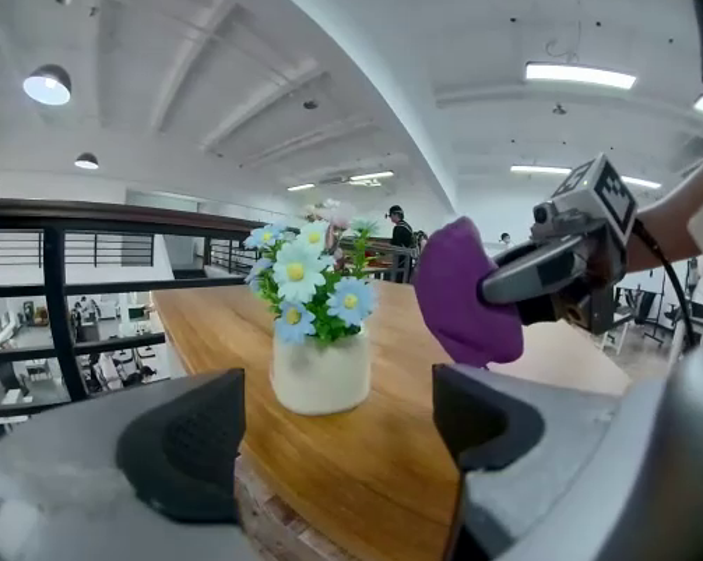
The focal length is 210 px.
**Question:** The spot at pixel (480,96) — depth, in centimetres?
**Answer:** 215.7 cm

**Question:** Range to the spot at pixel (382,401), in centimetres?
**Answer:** 21.8 cm

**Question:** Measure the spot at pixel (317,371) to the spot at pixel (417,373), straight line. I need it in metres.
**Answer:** 0.165 m

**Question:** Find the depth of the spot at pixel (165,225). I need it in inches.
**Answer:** 19.4 in

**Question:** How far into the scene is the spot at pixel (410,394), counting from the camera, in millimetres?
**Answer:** 232 mm

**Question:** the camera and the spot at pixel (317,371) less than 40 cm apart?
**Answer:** yes

